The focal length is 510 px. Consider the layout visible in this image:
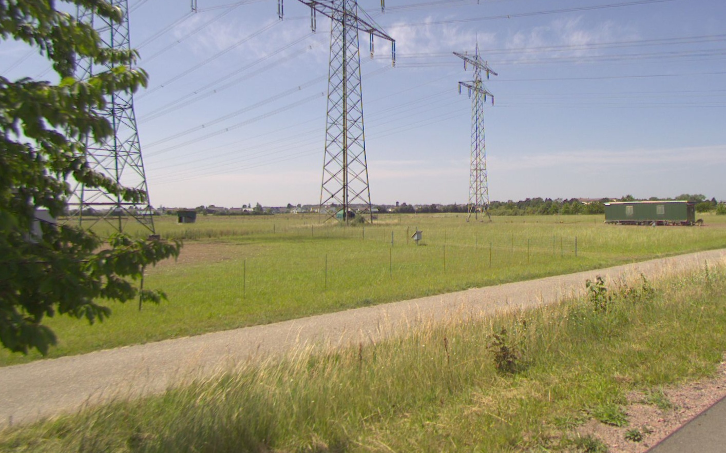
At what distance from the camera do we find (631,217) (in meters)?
74.1

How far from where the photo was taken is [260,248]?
107 feet

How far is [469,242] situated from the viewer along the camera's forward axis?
35.6 meters

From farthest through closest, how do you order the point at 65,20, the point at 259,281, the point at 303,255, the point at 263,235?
the point at 263,235, the point at 303,255, the point at 259,281, the point at 65,20

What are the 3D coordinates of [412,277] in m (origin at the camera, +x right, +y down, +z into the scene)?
(1.70, 1.67, 17.45)

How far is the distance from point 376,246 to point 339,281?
632 inches

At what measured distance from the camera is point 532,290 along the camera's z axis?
14868 mm

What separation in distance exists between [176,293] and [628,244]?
26.3 meters

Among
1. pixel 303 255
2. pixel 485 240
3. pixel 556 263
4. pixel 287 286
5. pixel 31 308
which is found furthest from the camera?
pixel 485 240

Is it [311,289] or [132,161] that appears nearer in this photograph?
[311,289]

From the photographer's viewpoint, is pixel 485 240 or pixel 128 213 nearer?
pixel 485 240

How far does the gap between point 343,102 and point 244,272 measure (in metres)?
51.6

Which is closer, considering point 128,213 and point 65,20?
point 65,20

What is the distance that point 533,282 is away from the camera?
1635cm

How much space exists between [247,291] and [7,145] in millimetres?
10832

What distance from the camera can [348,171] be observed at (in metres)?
68.2

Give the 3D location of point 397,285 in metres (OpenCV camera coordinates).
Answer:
(1.08, 1.75, 15.81)

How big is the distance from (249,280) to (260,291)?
8.79 ft

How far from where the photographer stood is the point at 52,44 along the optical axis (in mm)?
5060

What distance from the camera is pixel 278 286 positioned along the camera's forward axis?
16.1m

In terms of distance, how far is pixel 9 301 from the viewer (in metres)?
14.6

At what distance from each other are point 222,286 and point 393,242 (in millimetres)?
20275

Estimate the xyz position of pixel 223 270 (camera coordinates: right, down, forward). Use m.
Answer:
(-5.40, 1.61, 20.37)
